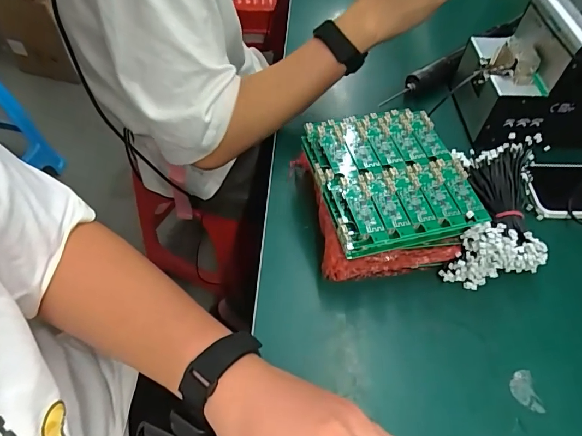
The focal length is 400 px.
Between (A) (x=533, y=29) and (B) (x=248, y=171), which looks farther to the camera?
(B) (x=248, y=171)

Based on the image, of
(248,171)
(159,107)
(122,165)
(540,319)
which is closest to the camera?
(540,319)

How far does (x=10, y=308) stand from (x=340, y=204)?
268 mm

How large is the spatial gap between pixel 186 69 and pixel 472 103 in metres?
0.352

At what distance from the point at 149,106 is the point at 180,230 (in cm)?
74.6

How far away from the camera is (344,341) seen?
0.366 metres

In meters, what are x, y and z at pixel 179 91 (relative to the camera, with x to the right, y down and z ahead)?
(-0.115, -0.131, 0.418)

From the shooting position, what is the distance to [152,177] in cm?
74.7

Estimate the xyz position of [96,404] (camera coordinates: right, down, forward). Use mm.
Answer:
(-196, 188, 405)

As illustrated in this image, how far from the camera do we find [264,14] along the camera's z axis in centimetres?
122.3

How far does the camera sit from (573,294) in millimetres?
393

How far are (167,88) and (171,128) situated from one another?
0.048 m

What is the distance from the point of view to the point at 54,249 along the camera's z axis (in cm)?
34.7

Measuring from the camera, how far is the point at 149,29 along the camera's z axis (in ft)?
1.262

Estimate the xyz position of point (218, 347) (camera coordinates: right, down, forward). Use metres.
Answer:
(-0.053, 0.094, 0.293)

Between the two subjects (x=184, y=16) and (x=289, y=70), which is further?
(x=289, y=70)

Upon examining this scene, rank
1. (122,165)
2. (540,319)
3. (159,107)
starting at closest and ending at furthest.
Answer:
(540,319) → (159,107) → (122,165)

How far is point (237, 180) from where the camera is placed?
71.3 cm

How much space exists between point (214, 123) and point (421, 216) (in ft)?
0.788

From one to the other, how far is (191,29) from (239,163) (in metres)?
0.301

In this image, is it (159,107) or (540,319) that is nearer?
(540,319)

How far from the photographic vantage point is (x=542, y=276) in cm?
40.3

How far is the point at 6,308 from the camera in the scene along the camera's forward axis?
0.281 metres
